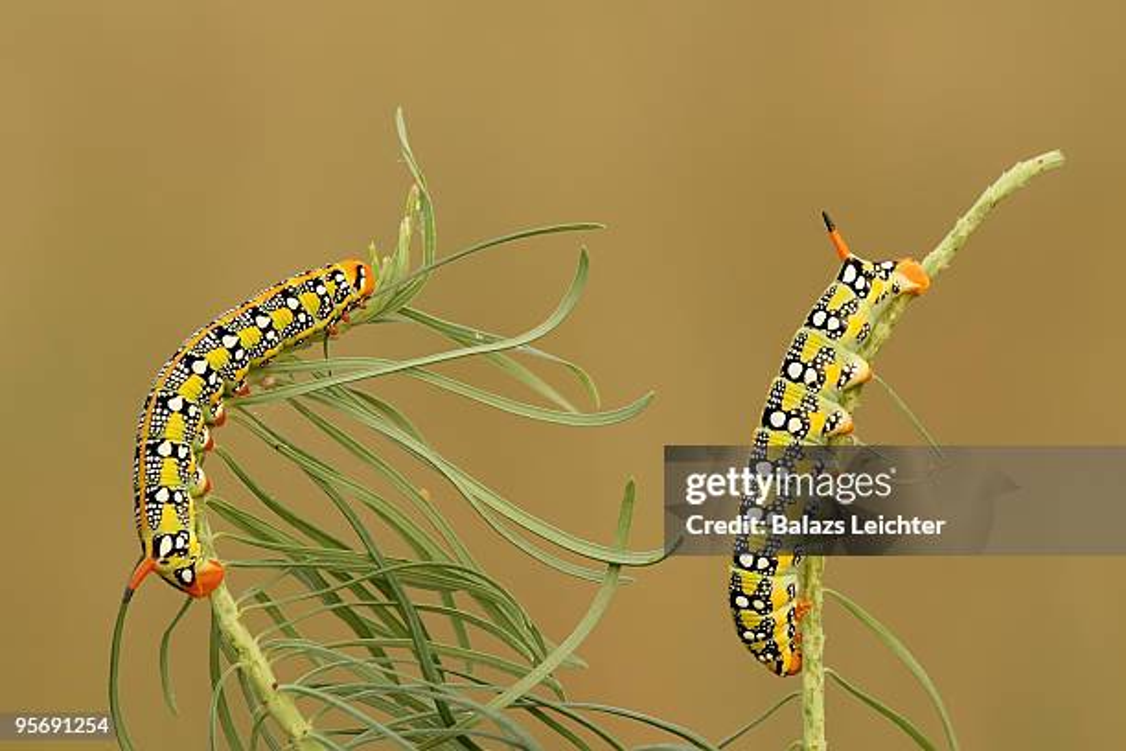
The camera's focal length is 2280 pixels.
Operator: Let me know the depth of the narrow green leaf @ <166, 658>. In metres, please.
Robot: 0.378
Operator: How far into the scene is point <873, 330>, counting from the camera? In metres, please.
Robot: 0.361
Operator: what depth is point <725, 514> at
In metres, please.
Robot: 0.368
Operator: Based on this photo, what's the distance between point <873, 330> and the narrow green leaf @ <166, 658>? In metres, please.
Robot: 0.128
